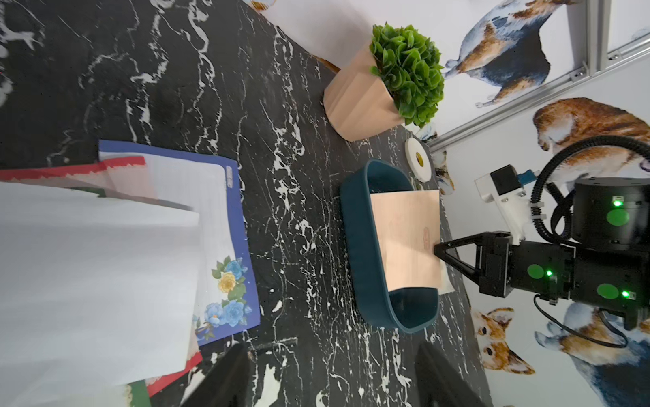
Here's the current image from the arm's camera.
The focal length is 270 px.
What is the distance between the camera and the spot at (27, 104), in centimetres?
20.0
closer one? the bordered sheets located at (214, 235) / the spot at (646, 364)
bordered sheets located at (214, 235)
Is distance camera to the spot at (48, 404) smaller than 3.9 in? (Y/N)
N.
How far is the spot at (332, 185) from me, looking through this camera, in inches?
17.0
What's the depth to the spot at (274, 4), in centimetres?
44.7
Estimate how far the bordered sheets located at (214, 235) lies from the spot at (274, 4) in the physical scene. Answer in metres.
0.381
